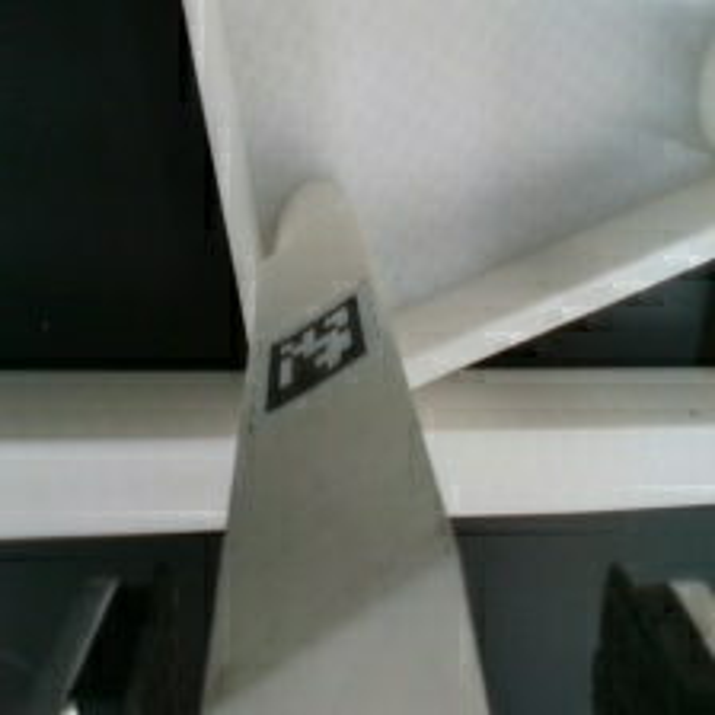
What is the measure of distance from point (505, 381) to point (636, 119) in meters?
0.07

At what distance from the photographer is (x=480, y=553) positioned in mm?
227

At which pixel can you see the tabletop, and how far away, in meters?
(480, 161), 0.185 meters

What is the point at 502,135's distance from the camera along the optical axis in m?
0.18

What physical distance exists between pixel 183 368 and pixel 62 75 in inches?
2.63

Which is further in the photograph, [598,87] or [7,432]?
[598,87]

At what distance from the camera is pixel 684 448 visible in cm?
19.5

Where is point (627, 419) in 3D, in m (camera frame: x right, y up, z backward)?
(0.100, -0.014, -0.191)

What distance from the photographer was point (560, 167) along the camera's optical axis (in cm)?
19.0

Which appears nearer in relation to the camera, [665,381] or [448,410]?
[448,410]

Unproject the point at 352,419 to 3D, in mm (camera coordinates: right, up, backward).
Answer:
(-2, -7, -86)

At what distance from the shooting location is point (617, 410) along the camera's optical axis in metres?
0.19

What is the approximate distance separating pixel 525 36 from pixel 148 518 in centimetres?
15.8

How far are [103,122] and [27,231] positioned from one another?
35 mm

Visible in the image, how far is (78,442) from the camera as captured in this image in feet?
0.53

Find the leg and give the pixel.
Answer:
(320, 480)

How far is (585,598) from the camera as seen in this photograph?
241 millimetres

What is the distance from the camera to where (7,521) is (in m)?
0.16

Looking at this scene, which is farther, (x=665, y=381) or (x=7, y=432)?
(x=665, y=381)
